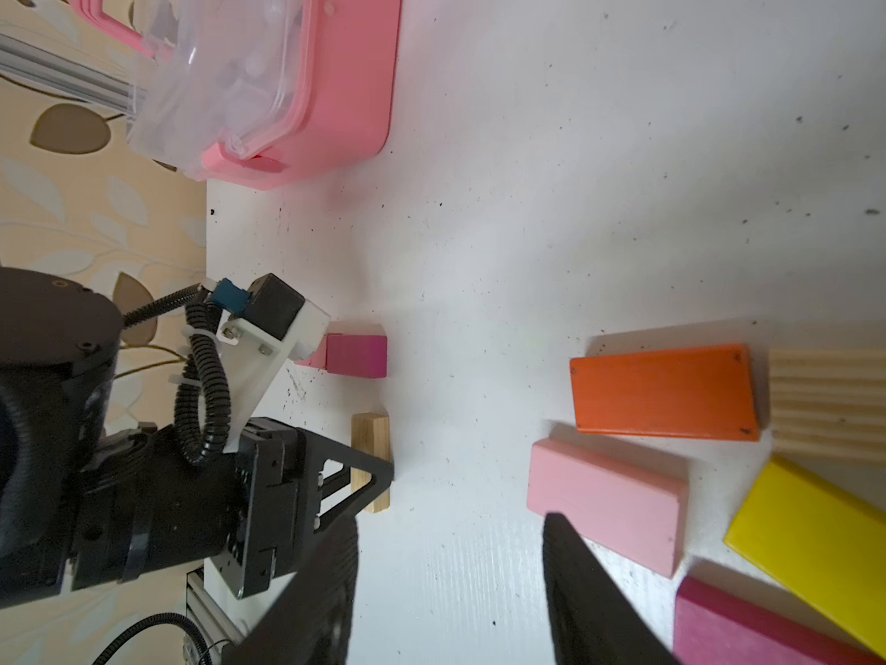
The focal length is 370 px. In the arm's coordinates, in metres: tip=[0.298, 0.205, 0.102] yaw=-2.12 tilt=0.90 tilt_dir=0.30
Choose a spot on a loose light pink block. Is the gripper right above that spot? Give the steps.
Loose light pink block: pixel (608, 505)
Where the gripper would land: (582, 472)
Gap right in the image ≈ 0.010 m
Gap up in the image ≈ -0.010 m
Image right, in the arm's axes = (cos(yaw), sin(yaw)) = (cos(-2.12), sin(-2.12)) = (-0.522, -0.853)
Image up, in the arm's axes = (-sin(yaw), cos(yaw)) = (0.853, -0.522)
Move = gap right × image right + gap up × image up = 0.010 × (-0.522, -0.853) + (-0.010) × (0.853, -0.522) = (-0.014, -0.003) m
New position = tip + move = (0.298, 0.205) + (-0.014, -0.003) = (0.284, 0.202) m
Distance to move = √((-0.014)² + (-0.003)²) = 0.014 m
Lined up (within 0.02 m)? 0.014 < 0.02, so yes
